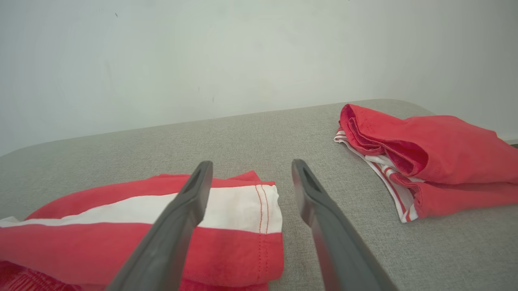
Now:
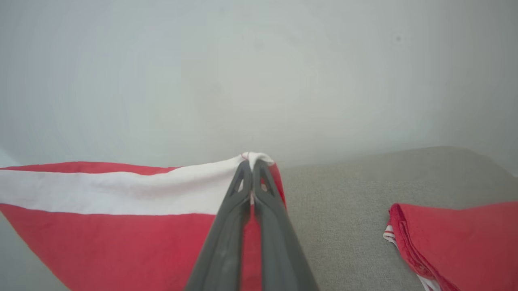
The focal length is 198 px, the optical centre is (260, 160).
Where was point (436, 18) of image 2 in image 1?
out of view
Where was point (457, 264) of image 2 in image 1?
[400, 135]
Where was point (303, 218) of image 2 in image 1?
[259, 135]
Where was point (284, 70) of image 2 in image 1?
[247, 14]
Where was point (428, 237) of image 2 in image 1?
[373, 127]
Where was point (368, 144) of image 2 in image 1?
[320, 104]
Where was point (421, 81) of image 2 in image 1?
[366, 44]
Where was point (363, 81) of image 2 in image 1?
[319, 37]
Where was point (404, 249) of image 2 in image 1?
[353, 139]
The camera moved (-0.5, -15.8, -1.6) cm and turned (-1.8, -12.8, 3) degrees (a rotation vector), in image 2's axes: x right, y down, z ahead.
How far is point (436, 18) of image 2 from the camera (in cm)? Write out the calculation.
Match in image 1: out of view, so can't triangulate
Depth by eye ≈ 37.8 cm
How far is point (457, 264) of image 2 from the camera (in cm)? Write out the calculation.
Match in image 1: (400, 135)
Lens distortion: too large to triangulate
Depth by eye ≈ 20.2 cm
